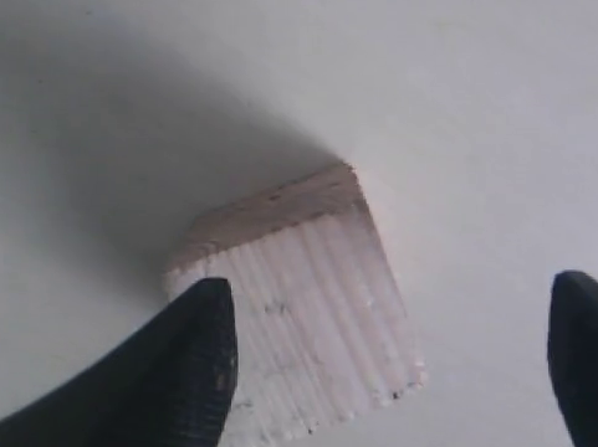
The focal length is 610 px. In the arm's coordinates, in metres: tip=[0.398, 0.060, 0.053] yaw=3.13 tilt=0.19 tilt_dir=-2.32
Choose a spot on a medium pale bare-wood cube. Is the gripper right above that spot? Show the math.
Medium pale bare-wood cube: pixel (327, 347)
Where the gripper would land: (375, 263)
Offset right in the image ≈ -0.012 m
Offset up in the image ≈ -0.020 m
Image right, in the arm's axes = (cos(yaw), sin(yaw)) = (cos(3.13), sin(3.13)) = (-1.000, 0.012)
Image up, in the arm's axes = (-sin(yaw), cos(yaw)) = (-0.012, -1.000)
Move = offset right × image right + offset up × image up = -0.012 × (-1.000, 0.012) + (-0.020) × (-0.012, -1.000) = (0.012, 0.020) m
Target = tip + move = (0.398, 0.060) + (0.012, 0.020) = (0.410, 0.080) m
Distance to move = √(0.012² + 0.020²) = 0.023 m
Lined up (within 0.02 m)? 0.023 ≥ 0.02, so no
